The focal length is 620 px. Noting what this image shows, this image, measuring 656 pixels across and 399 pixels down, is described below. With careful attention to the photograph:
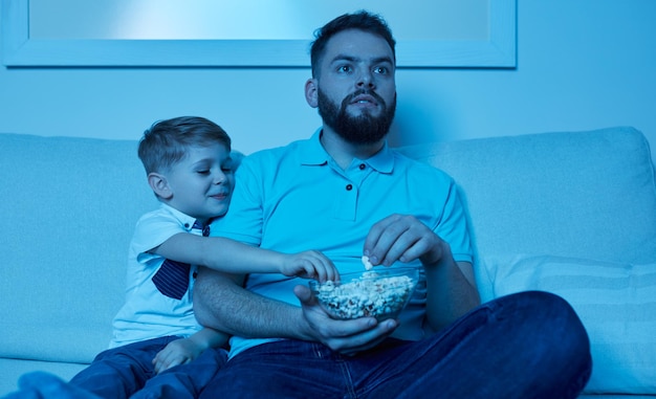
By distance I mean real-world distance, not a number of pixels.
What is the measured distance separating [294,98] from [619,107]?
1049mm

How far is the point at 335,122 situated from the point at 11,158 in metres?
0.92

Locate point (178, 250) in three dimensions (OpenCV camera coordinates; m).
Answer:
(-0.34, 0.12, 1.42)

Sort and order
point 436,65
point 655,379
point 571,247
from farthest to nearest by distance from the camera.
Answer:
point 436,65, point 571,247, point 655,379

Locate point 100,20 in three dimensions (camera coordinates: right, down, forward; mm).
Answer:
(-724, -569, 1971)

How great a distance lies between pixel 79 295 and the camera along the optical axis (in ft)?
5.32

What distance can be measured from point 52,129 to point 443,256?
140 cm

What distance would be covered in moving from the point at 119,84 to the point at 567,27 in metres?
1.45

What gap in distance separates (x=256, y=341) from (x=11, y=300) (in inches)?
28.4

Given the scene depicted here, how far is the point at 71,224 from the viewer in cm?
166

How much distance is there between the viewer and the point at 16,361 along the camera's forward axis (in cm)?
160

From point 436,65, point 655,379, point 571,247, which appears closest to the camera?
point 655,379

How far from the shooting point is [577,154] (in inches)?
65.8

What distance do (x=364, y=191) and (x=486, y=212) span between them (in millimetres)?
342

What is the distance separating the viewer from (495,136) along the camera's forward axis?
1.93m

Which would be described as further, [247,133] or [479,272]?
[247,133]

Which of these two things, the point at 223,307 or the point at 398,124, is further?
the point at 398,124

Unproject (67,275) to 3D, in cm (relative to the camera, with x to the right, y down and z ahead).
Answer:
(-69, 20, 163)

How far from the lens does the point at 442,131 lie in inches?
79.0

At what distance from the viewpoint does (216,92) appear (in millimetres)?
1985

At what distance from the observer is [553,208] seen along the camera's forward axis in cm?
161

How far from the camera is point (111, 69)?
199 centimetres
